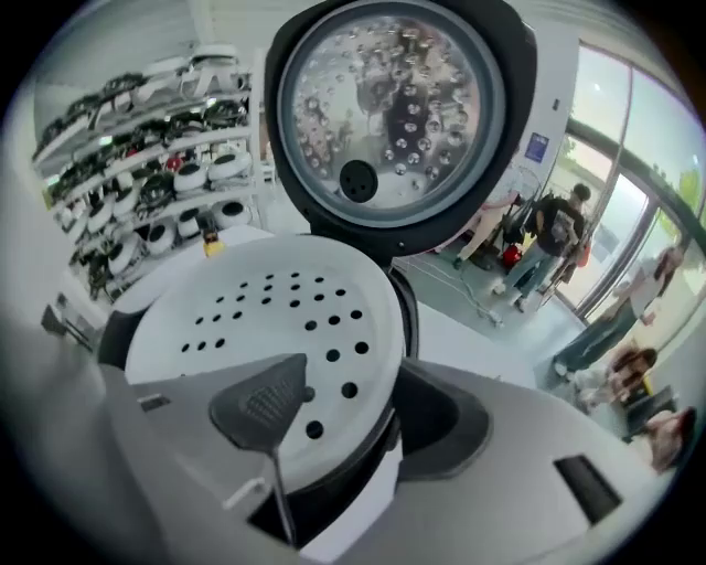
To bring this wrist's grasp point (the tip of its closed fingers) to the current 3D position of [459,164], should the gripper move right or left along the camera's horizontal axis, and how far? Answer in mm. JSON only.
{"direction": "right", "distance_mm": 96}

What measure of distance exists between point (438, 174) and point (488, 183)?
0.04 meters

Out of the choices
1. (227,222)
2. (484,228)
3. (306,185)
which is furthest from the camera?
(484,228)

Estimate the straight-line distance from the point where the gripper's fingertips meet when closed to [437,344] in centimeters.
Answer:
31.1

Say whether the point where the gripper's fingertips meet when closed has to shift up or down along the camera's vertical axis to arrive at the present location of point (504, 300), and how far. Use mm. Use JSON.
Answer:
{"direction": "down", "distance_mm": 220}

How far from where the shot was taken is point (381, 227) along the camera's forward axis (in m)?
0.18

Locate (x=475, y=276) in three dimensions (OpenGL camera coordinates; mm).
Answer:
(1577, 15, -1827)

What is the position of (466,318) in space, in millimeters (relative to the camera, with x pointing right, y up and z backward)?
(1034, -369, -1311)

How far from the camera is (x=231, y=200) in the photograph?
45.61 inches

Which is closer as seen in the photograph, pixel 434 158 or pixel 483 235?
pixel 434 158

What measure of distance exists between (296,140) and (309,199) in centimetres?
7.9

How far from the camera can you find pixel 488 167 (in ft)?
0.30

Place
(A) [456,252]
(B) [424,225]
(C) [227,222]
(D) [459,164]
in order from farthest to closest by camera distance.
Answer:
(A) [456,252]
(C) [227,222]
(B) [424,225]
(D) [459,164]

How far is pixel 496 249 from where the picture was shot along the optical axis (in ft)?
7.64

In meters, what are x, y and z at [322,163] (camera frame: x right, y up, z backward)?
(-0.035, 0.138, -0.178)

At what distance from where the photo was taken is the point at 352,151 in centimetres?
15.2

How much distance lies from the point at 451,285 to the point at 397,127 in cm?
185.8

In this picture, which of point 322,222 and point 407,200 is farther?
point 322,222

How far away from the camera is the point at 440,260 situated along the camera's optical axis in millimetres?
1973

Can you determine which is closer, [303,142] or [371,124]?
[371,124]

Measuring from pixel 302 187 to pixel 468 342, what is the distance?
45.9cm

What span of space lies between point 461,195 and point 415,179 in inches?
1.83

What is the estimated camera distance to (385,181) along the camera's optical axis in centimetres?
15.6

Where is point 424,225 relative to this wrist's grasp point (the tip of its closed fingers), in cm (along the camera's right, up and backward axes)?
(7.7, 10.3, -4.3)

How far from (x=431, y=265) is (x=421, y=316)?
5.569 ft

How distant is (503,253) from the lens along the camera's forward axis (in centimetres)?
218.3

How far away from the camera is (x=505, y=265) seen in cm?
219.4
